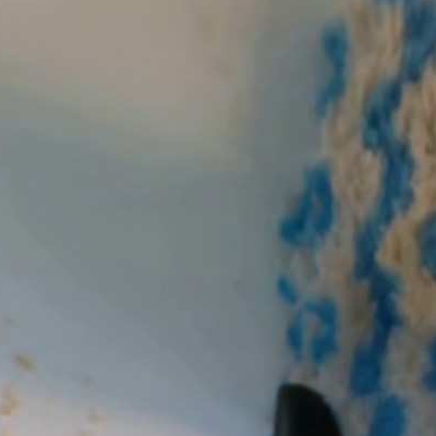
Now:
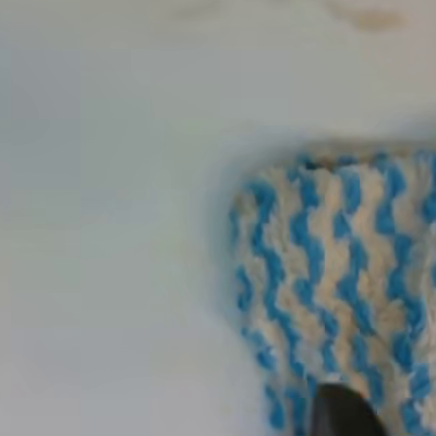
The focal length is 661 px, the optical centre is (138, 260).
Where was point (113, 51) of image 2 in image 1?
out of view
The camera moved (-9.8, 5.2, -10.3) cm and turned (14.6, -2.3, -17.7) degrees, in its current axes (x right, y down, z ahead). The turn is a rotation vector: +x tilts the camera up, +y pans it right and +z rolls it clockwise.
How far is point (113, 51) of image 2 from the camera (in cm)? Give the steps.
Same point in image 1: out of view, so can't triangulate
Estimated depth ≈ 24.3 cm
